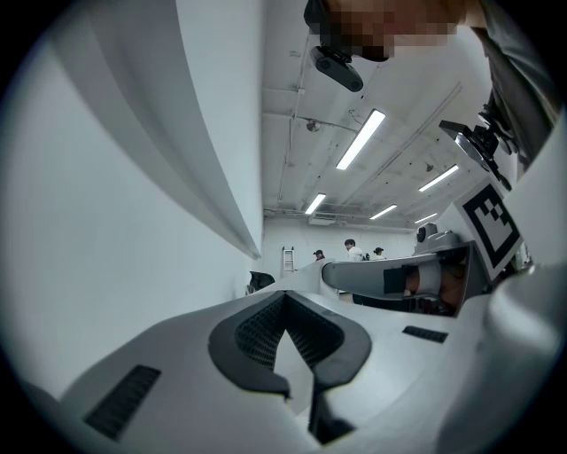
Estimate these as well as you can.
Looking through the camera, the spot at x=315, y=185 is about 3.51 m away.
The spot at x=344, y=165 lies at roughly 2.11 m from the camera.
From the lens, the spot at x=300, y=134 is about 2.07 m away.
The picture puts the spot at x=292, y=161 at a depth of 2.71 m.
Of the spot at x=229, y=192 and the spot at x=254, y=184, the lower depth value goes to the spot at x=229, y=192.
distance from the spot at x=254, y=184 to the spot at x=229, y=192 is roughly 1.00 m
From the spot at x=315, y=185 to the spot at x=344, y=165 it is 1.42 m.
